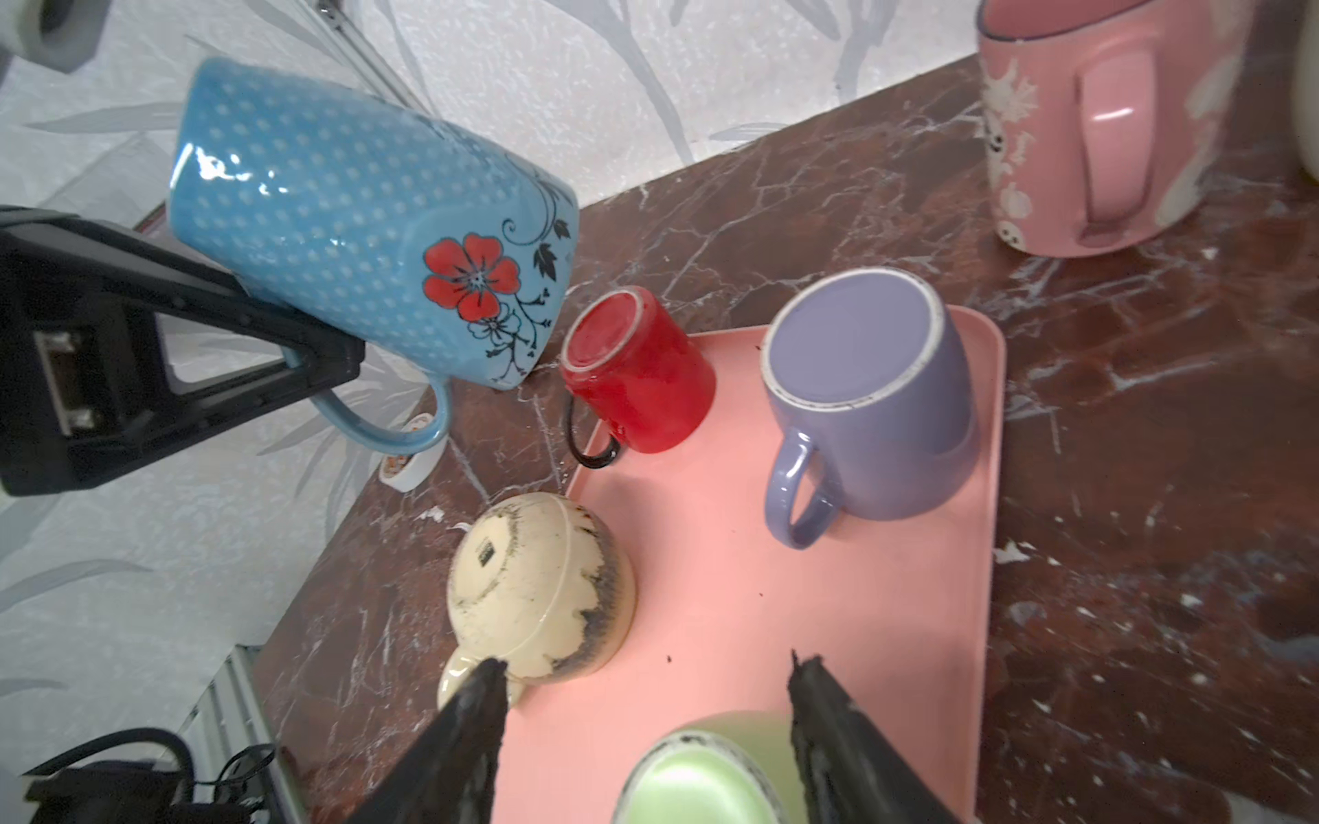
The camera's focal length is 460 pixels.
### If this image were shown on a transparent display and viewed from its front, is the blue mug at <371, 222> to the left or right of the red mug at <643, 371>?
(1) right
(2) left
2

### To slide the blue mug at <371, 222> away from the red mug at <643, 371>, which way should I push it, right or left, from the camera's view?
(1) right
(2) left
2

### Taking image rows numbered from the top, is the row of the blue mug at <371, 222> minus the row of the purple mug at <871, 399> negative or positive?
(1) negative
(2) positive
1

